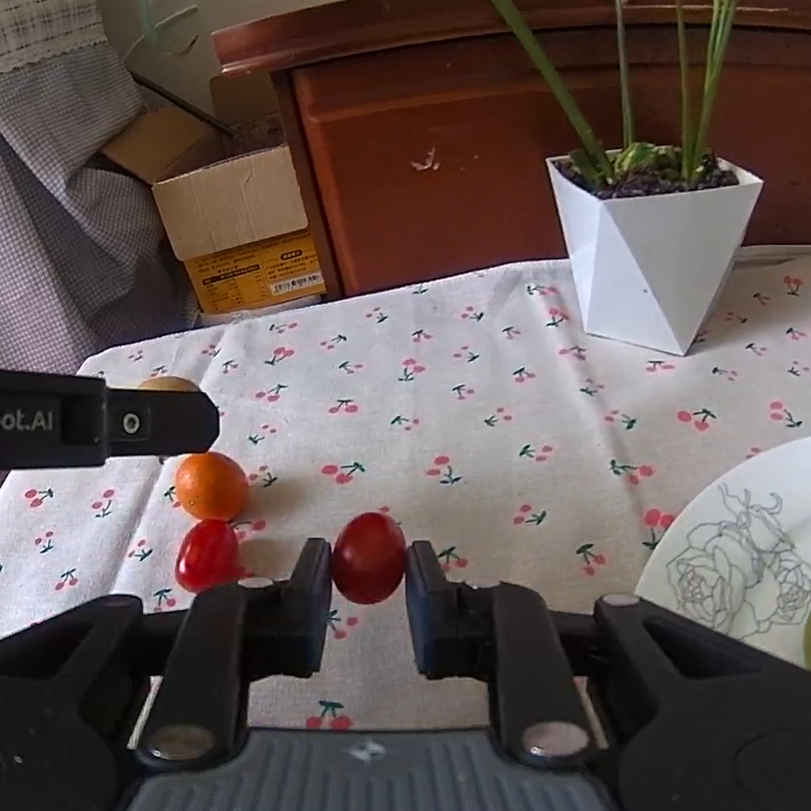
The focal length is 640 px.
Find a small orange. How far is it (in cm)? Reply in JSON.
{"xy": [210, 488], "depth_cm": 24.1}
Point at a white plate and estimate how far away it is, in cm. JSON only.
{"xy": [809, 515], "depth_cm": 18.1}
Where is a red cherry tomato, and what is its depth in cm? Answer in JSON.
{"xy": [367, 553], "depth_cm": 12.9}
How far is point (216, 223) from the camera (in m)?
0.491
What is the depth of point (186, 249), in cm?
50.0
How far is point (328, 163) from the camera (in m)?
0.340
